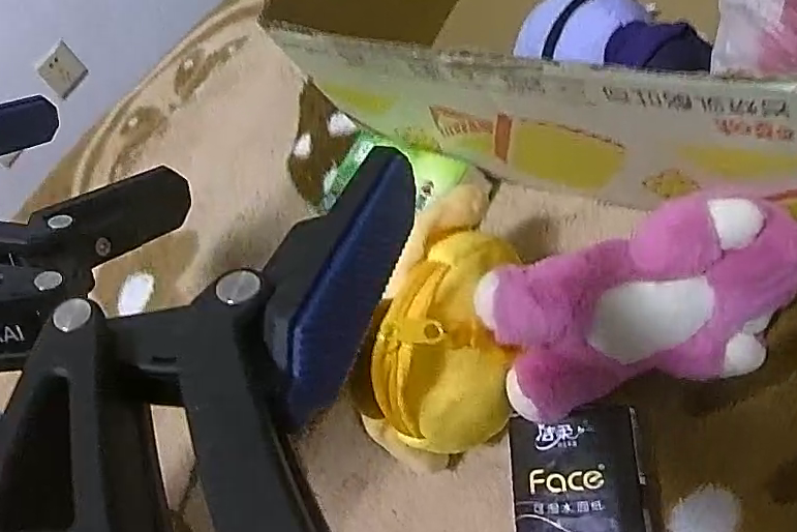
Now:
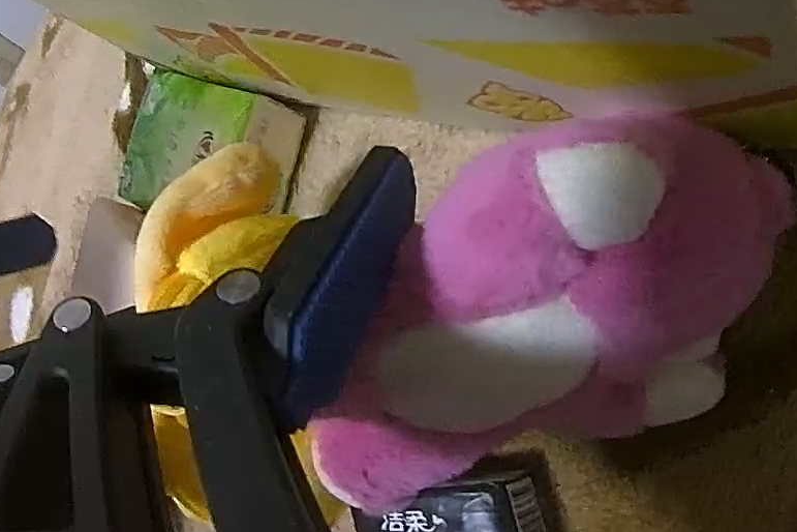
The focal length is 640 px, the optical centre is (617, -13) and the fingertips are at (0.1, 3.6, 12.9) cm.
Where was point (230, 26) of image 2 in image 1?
[515, 117]
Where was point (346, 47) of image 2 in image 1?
[598, 139]
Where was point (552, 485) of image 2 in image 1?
[648, 421]
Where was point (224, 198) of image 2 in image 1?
[464, 216]
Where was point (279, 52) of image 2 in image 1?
[533, 138]
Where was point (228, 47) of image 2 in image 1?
[490, 129]
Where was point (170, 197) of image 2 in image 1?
[430, 212]
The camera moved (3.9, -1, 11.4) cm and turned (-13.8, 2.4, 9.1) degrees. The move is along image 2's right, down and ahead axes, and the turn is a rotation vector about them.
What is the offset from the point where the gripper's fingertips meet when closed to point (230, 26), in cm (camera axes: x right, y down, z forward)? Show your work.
Match in image 1: (515, 117)
Lens distortion: too large to triangulate
Estimated depth ~ 11.5 cm
Right of the camera ~ -8.1 cm
Down from the camera ~ 0.8 cm
From the fingertips = (right, down, depth) - fingertips = (-8.1, 0.8, 11.5) - (0.1, 3.6, 12.9) = (-8.2, -2.8, -1.4) cm
Between the fingers? no
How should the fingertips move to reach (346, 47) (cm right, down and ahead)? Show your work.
Match in image 1: (598, 139)
Lens distortion: large, but it has little effect on this depth
Corrected for the turn = (598, 139) rotated by (13.8, -2.4, -9.1) degrees = (584, -14)
Shift in x = 584 - 346 = 238 px
Pixels from centre = 584 - 617 = -33 px
Depth = (focal length * move right - pixels from centre * move ahead) / shift = (640 * 3.9 - (-33) * 11.4) / 238 = (2496 - (-376.2)) / 238 = 2872.2 / 238 = 12.1 cm
Right of the camera ~ -5.5 cm
Down from the camera ~ 1.2 cm
From the fingertips = (right, down, depth) - fingertips = (-5.5, 1.2, 12.1) - (0.1, 3.6, 12.9) = (-5.6, -2.4, -0.8) cm
Between the fingers? no
